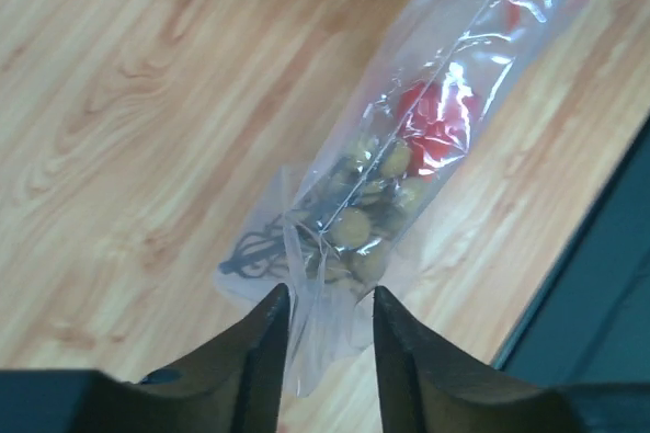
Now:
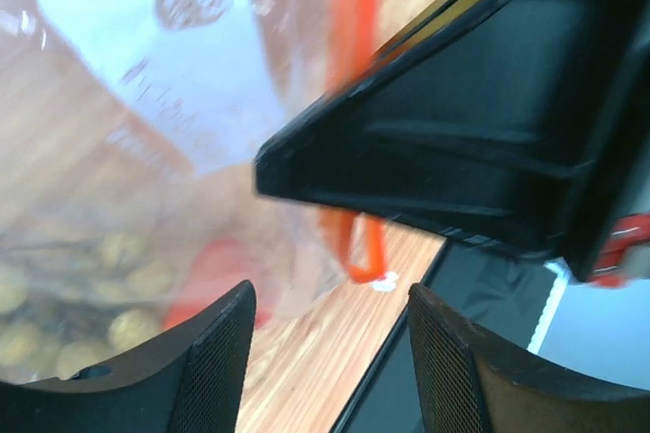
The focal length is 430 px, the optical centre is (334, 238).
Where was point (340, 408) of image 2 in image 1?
[537, 285]
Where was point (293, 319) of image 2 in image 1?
[489, 203]
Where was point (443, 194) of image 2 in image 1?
moved
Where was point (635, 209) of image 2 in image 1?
out of view
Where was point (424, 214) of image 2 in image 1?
moved
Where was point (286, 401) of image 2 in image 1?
[486, 278]
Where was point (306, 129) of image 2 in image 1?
moved
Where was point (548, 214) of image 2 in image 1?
moved
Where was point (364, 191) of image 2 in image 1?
moved
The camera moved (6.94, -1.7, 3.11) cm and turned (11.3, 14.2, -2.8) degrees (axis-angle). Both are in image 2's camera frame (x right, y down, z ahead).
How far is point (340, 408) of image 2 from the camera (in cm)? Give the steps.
Match in image 1: (537, 285)
Lens distortion: small
Corrected for the turn = (537, 285) rotated by (-11.3, -14.2, 2.8) degrees = (419, 374)
Shift in x = 419 - 340 = 79 px
Pixels from centre = 419 - 334 = 85 px
Depth = (focal length * move right - pixels from centre * move ahead) / shift = (430 * 6.94 - 85 * 3.11) / 79 = (2984.2 - 264.35) / 79 = 2719.85 / 79 = 34.4 cm
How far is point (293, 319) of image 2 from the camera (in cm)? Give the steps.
Match in image 1: (489, 203)
Lens distortion: small
Corrected for the turn = (489, 203) rotated by (-11.3, -14.2, 2.8) degrees = (376, 293)
Shift in x = 376 - 293 = 83 px
Pixels from centre = 376 - 334 = 42 px
Depth = (focal length * move right - pixels from centre * move ahead) / shift = (430 * 6.94 - 42 * 3.11) / 83 = (2984.2 - 130.62) / 83 = 2853.58 / 83 = 34.4 cm
